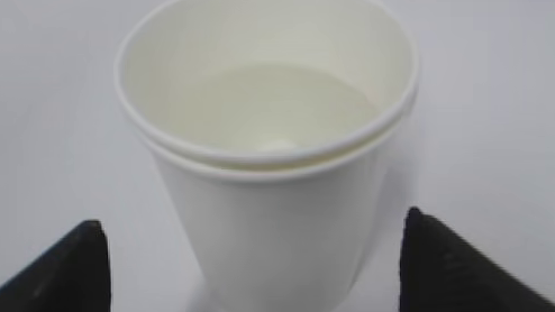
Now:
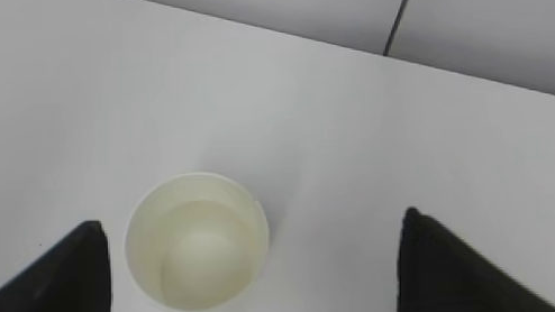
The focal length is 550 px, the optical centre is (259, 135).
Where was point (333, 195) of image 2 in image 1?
[488, 138]
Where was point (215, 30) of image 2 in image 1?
out of view
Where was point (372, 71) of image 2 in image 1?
[518, 2]
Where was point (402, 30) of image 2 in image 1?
out of view
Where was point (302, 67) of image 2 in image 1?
[413, 2]
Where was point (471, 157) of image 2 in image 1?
out of view
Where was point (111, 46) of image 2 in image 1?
out of view
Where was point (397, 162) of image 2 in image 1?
out of view
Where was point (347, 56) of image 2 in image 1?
out of view
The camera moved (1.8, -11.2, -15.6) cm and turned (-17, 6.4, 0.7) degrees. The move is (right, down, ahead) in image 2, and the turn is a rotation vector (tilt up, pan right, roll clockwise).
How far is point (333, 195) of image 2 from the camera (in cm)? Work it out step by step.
Same point in image 1: (488, 138)
Lens distortion: small
Corrected for the turn = (488, 138) rotated by (17, -6.4, -0.7) degrees = (426, -29)
Shift in y = -29 - 195 = -224 px
Pixels from centre = -29 - 135 = -164 px
Depth = (focal length × move down - pixels from centre × move ahead) / shift = (550 × (-11.2) - (-164) × (-15.6)) / (-224) = (-6160 - 2558.4) / (-224) = -8718.4 / (-224) = 38.9 cm
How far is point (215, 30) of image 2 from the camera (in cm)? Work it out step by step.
Same point in image 1: out of view, so can't triangulate
Depth by eye ≈ 45.9 cm
